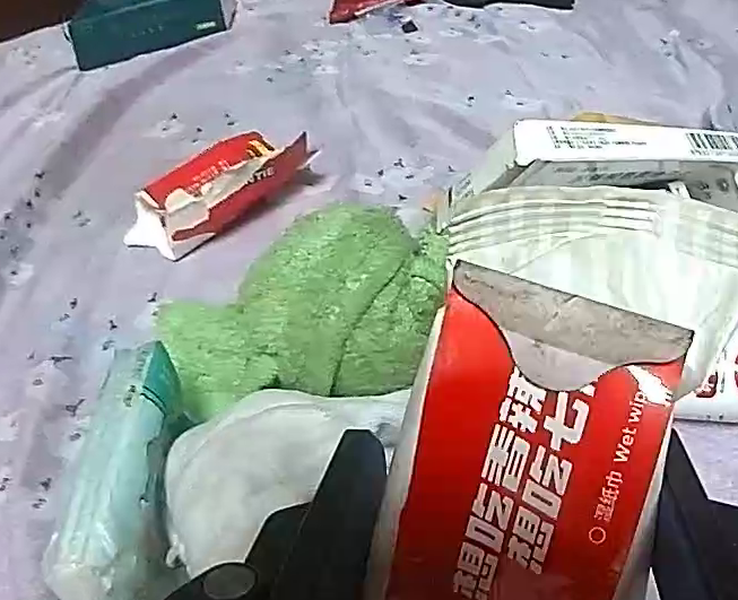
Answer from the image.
(1) Depth ordering question: the point at (565, 585) in front of the point at (437, 128) relative to the camera? Write 1 for yes and 0 for no.
Solution: 1
(2) Using depth, how far is the point at (513, 46) from the point at (550, 492)?
Solution: 16.7 inches.
(3) Camera-to-point at (458, 374) range?
Solution: 4.3 inches.
(4) Could you estimate how far the point at (513, 46) is from the camera?
Solution: 18.2 inches.
(5) The point at (278, 442) is how far from the point at (458, 374)?
Solution: 3.0 inches.
(6) Check whether the point at (218, 302) lies at a greater depth than the point at (278, 442). Write 1 for yes and 0 for no.
Solution: 1
